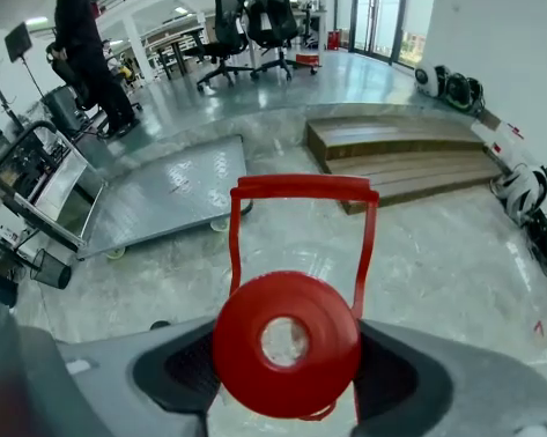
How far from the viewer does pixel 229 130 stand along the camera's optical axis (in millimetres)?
1075

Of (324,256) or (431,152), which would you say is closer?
(324,256)

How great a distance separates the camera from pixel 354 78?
1.51m

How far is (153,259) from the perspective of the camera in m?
0.80

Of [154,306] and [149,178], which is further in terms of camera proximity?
[149,178]

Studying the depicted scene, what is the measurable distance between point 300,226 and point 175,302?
0.67 metres

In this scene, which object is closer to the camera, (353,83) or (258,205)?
(258,205)

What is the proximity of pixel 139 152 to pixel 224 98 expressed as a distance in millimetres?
777

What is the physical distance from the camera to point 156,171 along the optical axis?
1000 mm

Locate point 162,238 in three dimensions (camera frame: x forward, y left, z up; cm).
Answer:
(87.7, 60.9, -10.2)

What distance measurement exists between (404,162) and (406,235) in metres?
0.51

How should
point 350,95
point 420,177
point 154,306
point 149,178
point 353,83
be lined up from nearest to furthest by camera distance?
point 154,306, point 420,177, point 149,178, point 350,95, point 353,83

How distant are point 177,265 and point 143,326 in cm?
32.9

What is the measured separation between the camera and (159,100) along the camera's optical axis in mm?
1800

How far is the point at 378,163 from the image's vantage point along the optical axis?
0.94 m

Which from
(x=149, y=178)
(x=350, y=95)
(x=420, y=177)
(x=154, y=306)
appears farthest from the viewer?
(x=350, y=95)

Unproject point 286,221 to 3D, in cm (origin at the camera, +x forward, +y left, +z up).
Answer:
(87.0, -6.3, -1.4)

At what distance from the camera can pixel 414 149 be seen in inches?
38.41

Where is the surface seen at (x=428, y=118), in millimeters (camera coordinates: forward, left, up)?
(1124, -1353, 935)

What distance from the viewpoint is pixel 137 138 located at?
45.86 inches

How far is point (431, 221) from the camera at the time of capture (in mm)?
779

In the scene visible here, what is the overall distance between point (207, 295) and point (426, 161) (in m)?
1.52

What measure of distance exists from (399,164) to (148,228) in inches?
56.19
